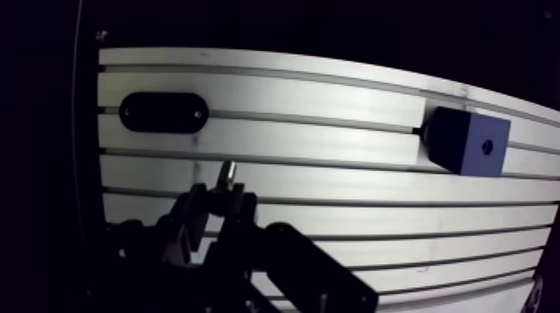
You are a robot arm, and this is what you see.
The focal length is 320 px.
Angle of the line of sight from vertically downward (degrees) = 15 deg
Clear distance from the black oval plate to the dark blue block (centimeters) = 26.0 centimetres
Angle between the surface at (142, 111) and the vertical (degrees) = 81 deg
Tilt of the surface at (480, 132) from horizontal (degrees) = 0 deg
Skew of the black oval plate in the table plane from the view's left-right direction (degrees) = 4 deg
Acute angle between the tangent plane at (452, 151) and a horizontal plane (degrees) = 87 deg
